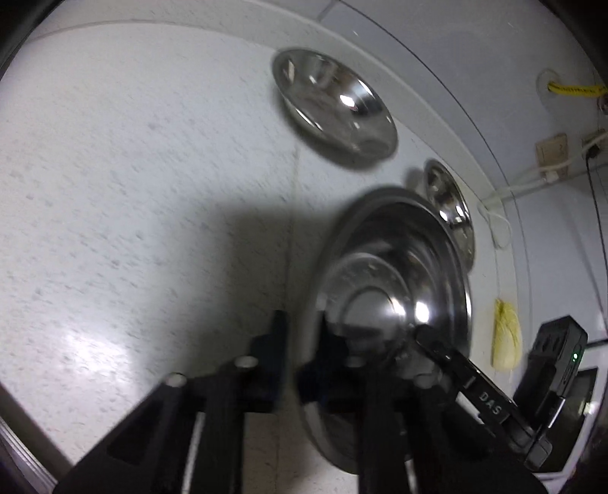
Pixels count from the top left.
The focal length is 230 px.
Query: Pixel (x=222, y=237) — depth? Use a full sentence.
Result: In camera coordinates, pixel (x=222, y=237) has a depth of 5.3 inches.
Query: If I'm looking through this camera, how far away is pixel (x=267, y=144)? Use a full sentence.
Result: From the lens, pixel (x=267, y=144) is about 6.4 inches away.
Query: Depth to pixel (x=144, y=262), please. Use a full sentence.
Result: Along the camera's viewing axis, pixel (x=144, y=262) is 4.3 inches out.
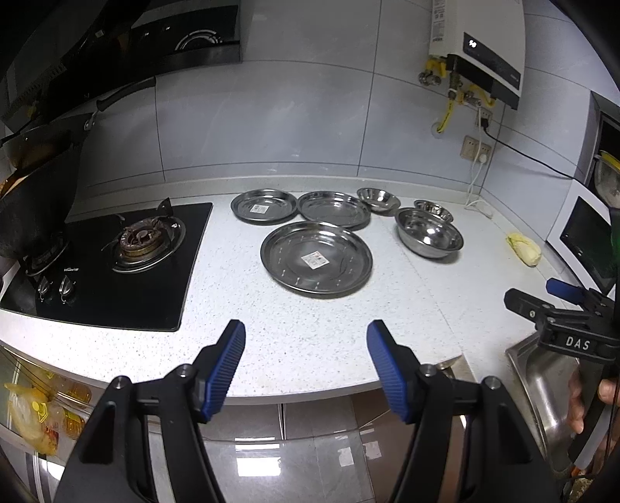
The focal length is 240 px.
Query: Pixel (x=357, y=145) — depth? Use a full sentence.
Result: In camera coordinates, pixel (x=357, y=145) has a depth of 24.3 inches.
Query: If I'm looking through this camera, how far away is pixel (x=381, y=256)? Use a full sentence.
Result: From the lens, pixel (x=381, y=256) is about 18.7 inches away.
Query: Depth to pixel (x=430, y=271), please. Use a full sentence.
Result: Along the camera's viewing axis, pixel (x=430, y=271) is 17.7 inches out.
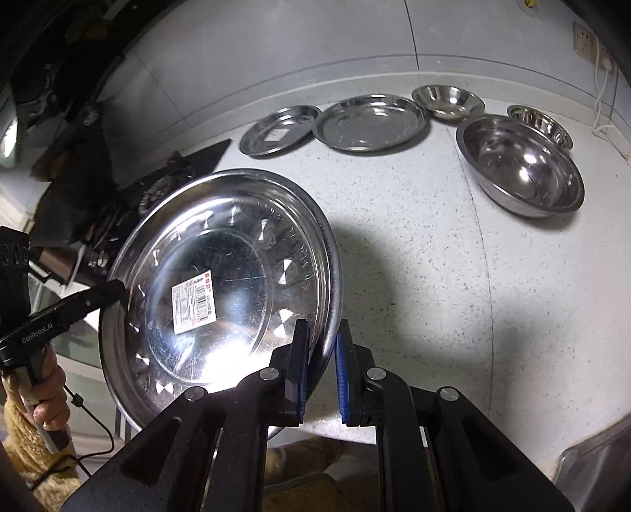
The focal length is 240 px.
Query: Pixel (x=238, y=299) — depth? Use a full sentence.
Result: In camera coordinates, pixel (x=238, y=299) has a depth of 5.9 inches.
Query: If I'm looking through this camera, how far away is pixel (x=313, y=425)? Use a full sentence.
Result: From the lens, pixel (x=313, y=425) is about 6.7 inches away.
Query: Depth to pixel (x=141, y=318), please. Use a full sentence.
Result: Along the camera's viewing axis, pixel (x=141, y=318) is 6.4 inches out.
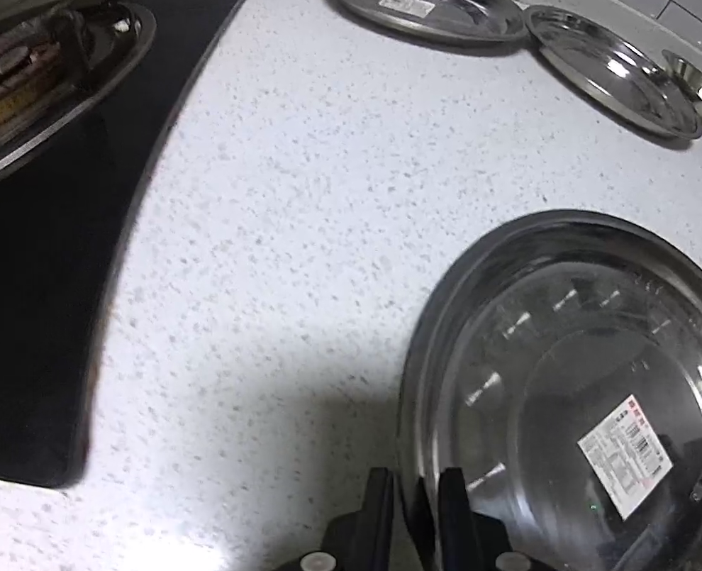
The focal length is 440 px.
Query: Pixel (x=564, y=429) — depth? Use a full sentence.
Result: In camera coordinates, pixel (x=564, y=429) has a depth of 5.6 inches.
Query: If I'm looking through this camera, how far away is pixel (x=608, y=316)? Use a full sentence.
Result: From the lens, pixel (x=608, y=316) is about 6.6 inches away.
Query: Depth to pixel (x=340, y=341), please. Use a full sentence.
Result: Along the camera's viewing axis, pixel (x=340, y=341) is 5.9 inches out.
